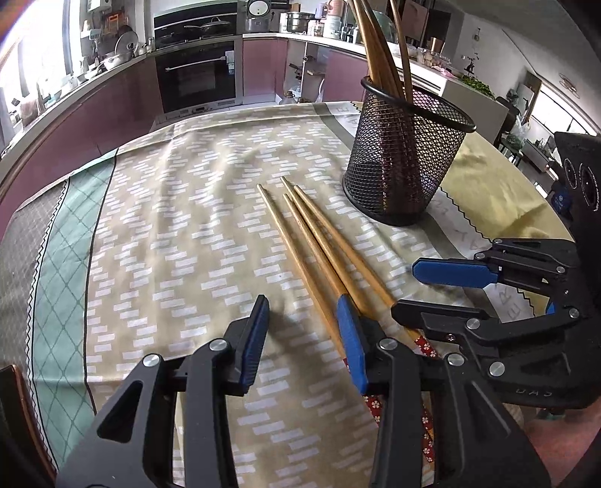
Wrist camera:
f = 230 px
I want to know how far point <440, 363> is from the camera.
6.7 centimetres

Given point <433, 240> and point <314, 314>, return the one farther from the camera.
point <433, 240>

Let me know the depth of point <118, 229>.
14.7 centimetres

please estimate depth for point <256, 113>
26.4 centimetres

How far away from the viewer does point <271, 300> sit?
13.2 centimetres

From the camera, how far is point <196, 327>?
11.6 centimetres

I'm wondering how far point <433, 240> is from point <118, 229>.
26.4 centimetres

